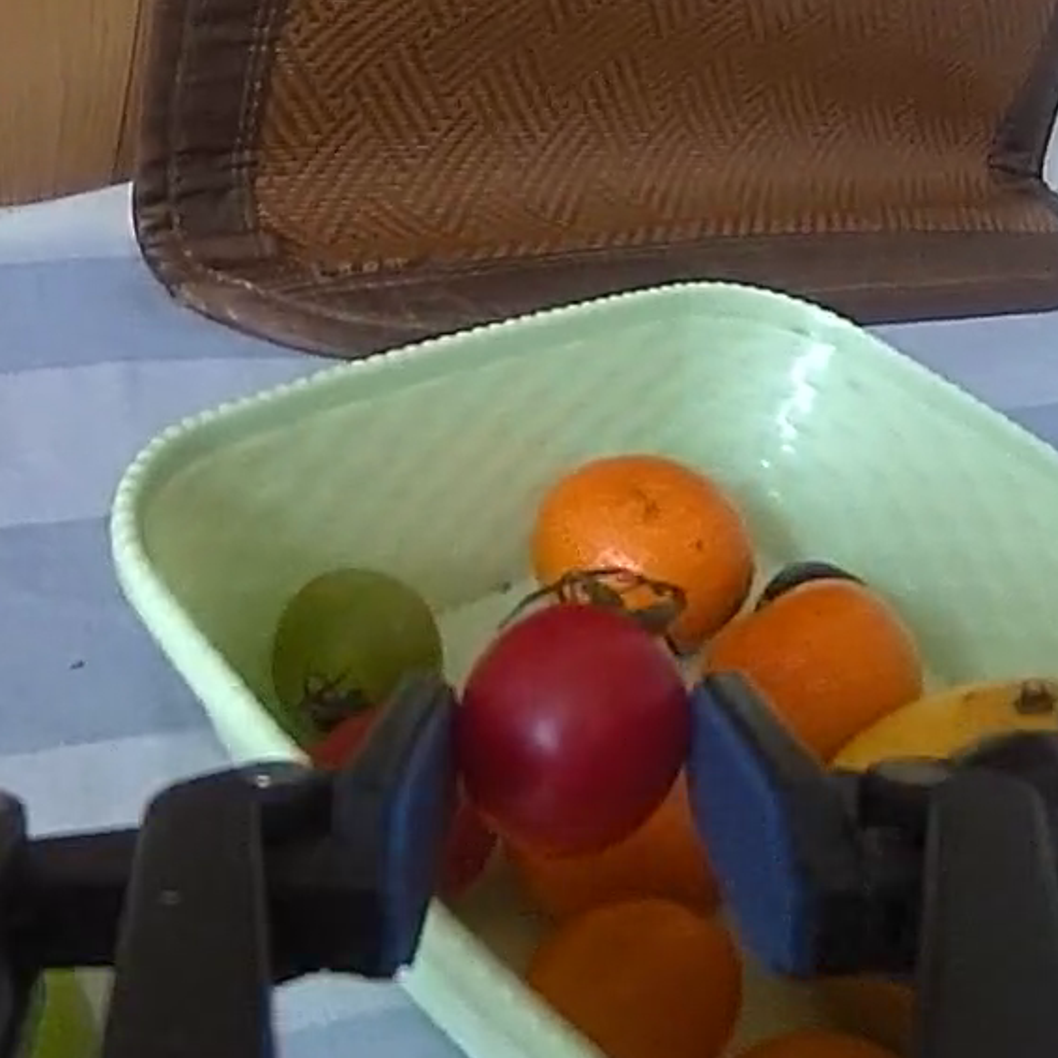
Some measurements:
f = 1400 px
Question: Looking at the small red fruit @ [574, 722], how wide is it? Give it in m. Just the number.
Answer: 0.026

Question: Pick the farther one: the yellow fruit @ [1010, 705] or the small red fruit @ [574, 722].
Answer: yellow fruit

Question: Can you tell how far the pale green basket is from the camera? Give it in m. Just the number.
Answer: 0.243

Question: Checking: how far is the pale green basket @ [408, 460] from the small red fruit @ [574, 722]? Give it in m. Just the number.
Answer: 0.110

